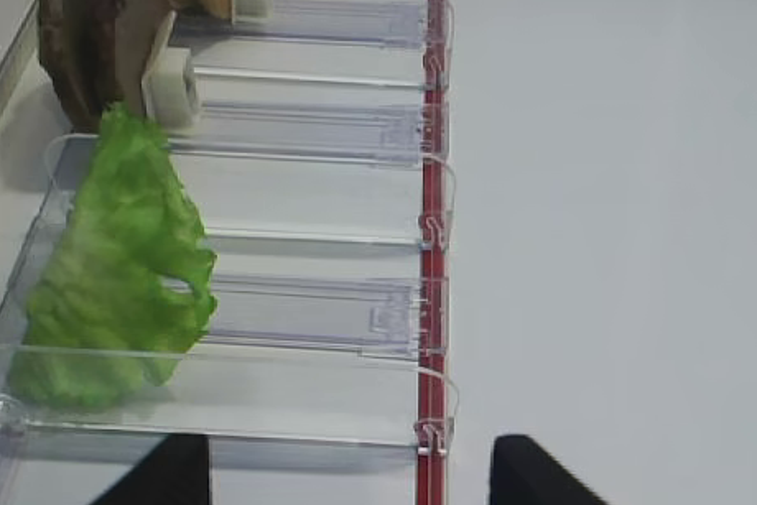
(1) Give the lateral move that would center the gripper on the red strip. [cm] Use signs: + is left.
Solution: -3.0
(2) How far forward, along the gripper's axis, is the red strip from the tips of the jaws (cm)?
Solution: 14.7
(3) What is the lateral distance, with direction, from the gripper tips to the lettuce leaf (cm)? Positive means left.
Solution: 8.6
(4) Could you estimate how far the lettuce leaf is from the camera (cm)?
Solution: 29.2
